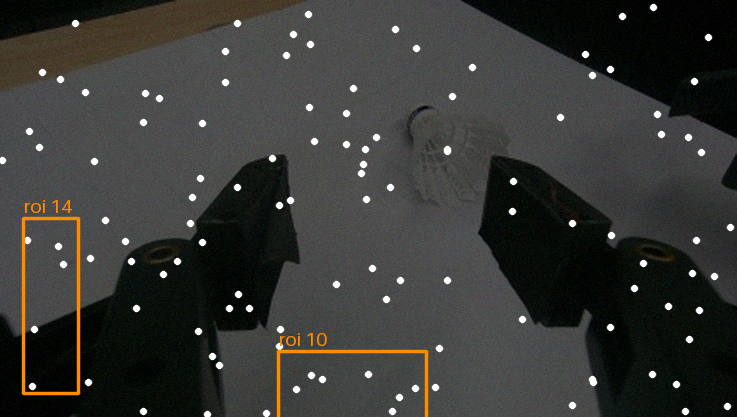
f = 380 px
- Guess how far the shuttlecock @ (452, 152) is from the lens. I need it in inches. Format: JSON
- {"value_in": 10.2}
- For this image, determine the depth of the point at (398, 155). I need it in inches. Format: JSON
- {"value_in": 10.6}
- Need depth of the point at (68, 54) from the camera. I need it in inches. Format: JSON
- {"value_in": 11.7}
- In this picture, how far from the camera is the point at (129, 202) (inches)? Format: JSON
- {"value_in": 8.3}
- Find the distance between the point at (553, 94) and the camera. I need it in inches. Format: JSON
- {"value_in": 13.9}
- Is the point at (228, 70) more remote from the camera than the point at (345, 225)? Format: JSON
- {"value": true}
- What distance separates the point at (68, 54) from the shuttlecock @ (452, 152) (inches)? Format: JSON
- {"value_in": 12.2}
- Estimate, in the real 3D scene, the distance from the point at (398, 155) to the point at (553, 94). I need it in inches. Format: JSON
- {"value_in": 7.4}
